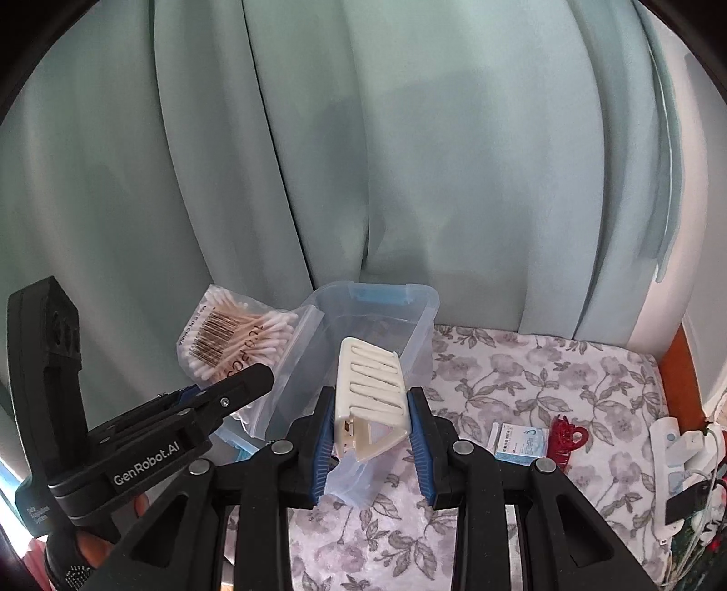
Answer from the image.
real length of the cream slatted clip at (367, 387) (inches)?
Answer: 2 inches.
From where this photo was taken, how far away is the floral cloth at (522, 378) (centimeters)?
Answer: 41 centimeters.
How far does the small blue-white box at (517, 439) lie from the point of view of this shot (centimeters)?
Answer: 31 centimeters.
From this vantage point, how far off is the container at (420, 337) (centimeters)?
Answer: 32 centimeters.
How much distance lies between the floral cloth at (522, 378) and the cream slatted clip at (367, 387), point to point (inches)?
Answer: 16 inches.
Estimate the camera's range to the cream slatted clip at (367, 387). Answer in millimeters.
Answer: 116 millimeters.
